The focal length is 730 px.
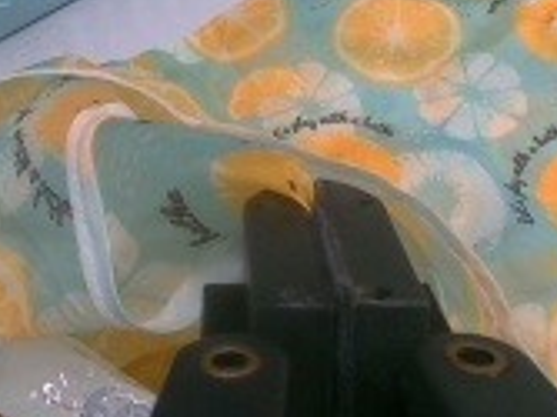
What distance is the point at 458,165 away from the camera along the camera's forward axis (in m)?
0.269

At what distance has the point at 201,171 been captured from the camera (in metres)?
0.124

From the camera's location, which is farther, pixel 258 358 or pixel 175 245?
pixel 175 245

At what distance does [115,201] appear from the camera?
13.2cm

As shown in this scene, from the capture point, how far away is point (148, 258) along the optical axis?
0.130 metres

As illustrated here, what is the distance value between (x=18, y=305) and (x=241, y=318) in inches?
2.86

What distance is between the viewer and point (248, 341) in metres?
0.076

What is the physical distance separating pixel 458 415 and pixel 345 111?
230 mm

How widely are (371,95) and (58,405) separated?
0.562 feet

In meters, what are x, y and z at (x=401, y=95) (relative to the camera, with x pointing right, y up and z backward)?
(0.048, 0.045, -0.290)

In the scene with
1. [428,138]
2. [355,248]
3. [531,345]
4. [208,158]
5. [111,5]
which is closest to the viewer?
[355,248]

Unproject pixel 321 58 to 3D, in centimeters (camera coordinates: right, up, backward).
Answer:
(1.8, 6.2, -30.1)

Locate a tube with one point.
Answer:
(38, 391)

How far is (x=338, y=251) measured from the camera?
9.2 centimetres

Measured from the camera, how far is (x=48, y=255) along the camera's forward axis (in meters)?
0.142

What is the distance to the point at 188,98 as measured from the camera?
30.0 centimetres

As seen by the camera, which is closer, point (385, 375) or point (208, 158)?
point (385, 375)
